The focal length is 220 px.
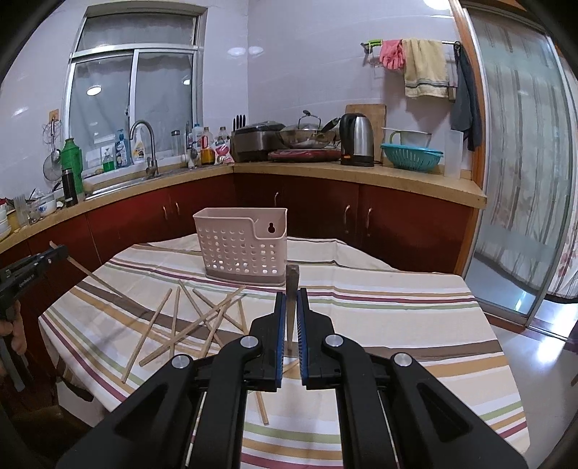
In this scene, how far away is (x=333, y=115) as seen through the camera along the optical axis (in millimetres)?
1205

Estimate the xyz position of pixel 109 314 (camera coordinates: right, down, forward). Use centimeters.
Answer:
(-37.8, 14.9, 33.2)

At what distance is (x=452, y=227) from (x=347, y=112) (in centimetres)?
95.6

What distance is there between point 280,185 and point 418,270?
0.639 meters

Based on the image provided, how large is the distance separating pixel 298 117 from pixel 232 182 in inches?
28.07

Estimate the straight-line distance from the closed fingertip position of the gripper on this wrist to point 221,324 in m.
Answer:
0.263

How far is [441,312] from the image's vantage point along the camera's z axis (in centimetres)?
33.1

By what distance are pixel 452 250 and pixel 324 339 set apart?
0.671m

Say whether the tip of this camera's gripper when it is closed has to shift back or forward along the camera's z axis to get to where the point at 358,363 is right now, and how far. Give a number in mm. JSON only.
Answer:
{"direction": "back", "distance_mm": 70}

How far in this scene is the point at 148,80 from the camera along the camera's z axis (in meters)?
1.090

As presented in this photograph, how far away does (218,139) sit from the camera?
1.340m

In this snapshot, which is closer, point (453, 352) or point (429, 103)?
point (453, 352)

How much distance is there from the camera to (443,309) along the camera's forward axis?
33.7 centimetres

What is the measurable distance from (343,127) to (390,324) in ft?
2.435

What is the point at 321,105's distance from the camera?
1232 mm

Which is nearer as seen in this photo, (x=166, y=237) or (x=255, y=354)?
(x=255, y=354)

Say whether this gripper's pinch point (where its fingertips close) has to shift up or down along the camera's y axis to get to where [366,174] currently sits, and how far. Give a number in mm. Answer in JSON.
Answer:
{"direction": "up", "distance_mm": 255}

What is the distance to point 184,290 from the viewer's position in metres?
0.420

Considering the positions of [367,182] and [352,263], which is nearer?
[352,263]

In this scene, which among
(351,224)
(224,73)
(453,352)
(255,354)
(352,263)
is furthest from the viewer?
(224,73)

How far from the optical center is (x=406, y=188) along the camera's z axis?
0.574m

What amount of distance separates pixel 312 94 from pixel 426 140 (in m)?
0.834

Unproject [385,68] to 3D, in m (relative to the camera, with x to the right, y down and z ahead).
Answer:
(0.535, -0.979, 0.862)

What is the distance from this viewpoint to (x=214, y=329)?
0.321 metres

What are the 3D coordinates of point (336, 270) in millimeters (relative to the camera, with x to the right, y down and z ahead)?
(103, 59, 482)

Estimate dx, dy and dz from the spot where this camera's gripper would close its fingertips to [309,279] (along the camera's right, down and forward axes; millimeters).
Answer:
(40, 39, 330)

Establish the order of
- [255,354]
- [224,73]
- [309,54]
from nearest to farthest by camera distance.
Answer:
[255,354] < [309,54] < [224,73]
